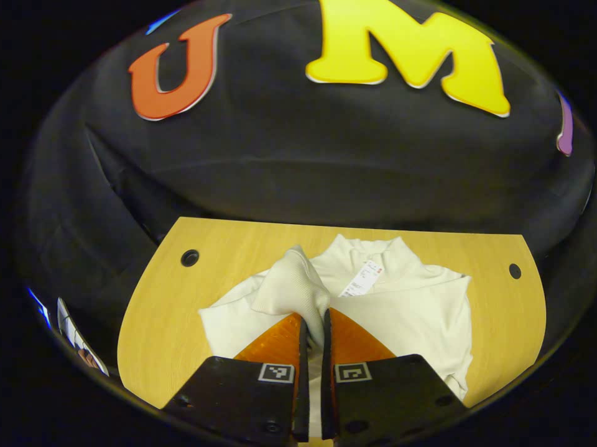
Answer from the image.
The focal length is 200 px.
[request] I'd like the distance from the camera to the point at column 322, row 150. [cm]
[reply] 28.8 cm
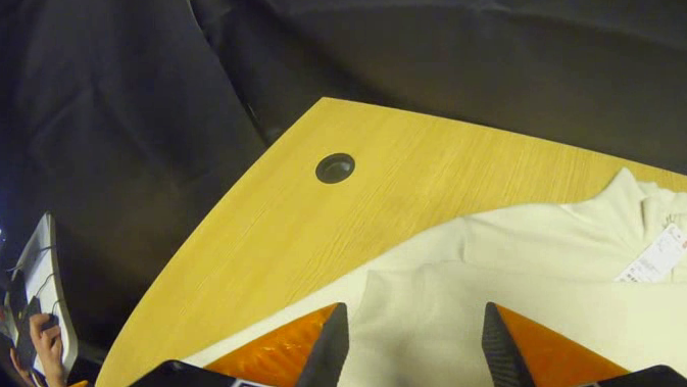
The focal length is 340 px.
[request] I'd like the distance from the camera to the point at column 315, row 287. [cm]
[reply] 33.1 cm
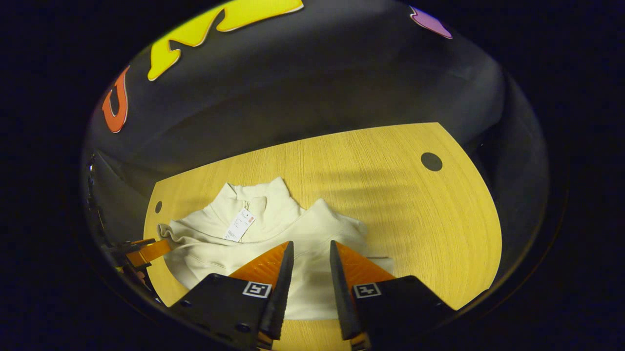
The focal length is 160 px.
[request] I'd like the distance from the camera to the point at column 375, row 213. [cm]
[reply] 26.2 cm
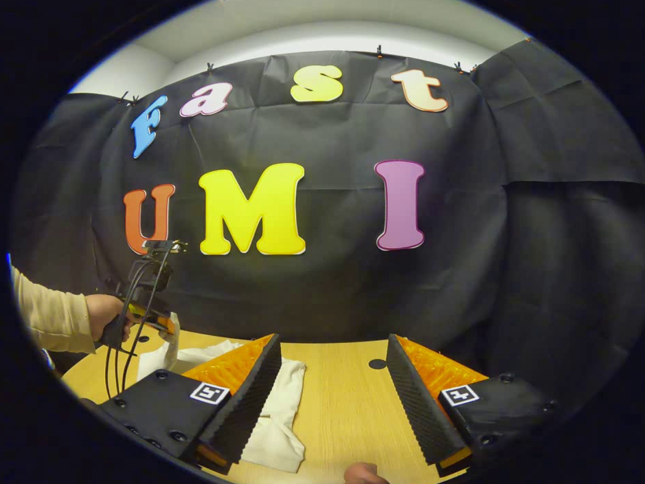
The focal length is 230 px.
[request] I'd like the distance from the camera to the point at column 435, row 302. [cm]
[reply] 83.4 cm
